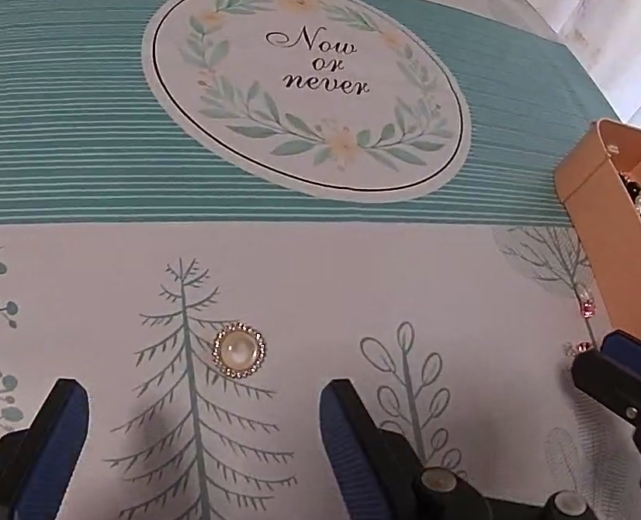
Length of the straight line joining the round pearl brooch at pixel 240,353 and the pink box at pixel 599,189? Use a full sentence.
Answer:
The actual distance between the round pearl brooch at pixel 240,353 and the pink box at pixel 599,189 is close to 25 centimeters.
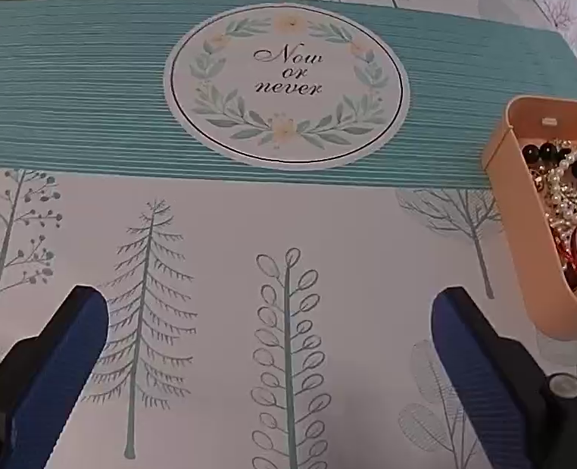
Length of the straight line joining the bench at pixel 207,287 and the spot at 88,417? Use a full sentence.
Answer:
The actual distance between the bench at pixel 207,287 and the spot at 88,417 is close to 11 centimeters.
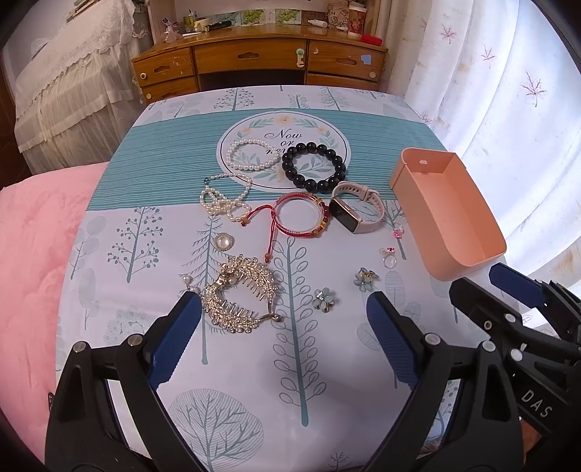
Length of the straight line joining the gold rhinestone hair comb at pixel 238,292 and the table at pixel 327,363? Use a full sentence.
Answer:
The actual distance between the gold rhinestone hair comb at pixel 238,292 and the table at pixel 327,363 is close to 12 centimeters.
